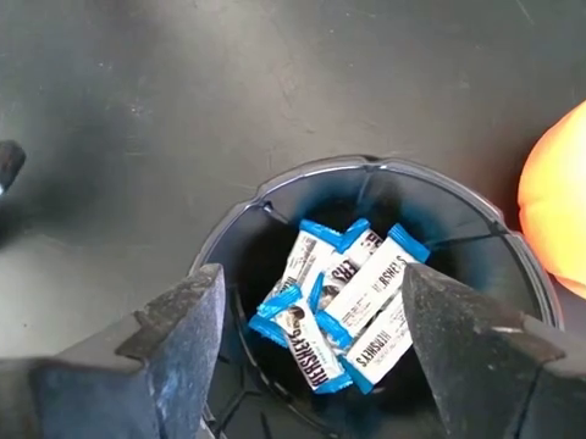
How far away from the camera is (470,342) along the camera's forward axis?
7.7cm

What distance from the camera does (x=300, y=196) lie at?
0.236 meters

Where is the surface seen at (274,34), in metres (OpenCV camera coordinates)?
(-0.017, -0.161, 0.342)

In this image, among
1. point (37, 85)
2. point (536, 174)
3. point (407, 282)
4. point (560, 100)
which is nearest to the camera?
point (407, 282)

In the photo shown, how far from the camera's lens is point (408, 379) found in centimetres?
29.8

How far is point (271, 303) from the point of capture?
0.923 feet

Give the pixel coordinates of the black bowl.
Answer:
(254, 220)

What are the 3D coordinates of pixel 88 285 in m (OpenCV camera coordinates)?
(-0.181, 0.059, 0.342)

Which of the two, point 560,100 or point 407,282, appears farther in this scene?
point 560,100

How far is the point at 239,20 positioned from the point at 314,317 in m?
0.262

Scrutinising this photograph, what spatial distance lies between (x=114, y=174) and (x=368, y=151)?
223 mm

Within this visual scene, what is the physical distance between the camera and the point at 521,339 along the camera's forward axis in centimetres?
6.6

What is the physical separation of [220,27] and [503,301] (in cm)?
30.9

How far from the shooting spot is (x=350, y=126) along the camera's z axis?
329mm

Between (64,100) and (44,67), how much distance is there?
0.041 metres

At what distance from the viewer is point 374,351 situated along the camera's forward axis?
0.907ft

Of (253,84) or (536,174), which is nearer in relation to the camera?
(536,174)

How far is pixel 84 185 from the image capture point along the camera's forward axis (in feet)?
1.147
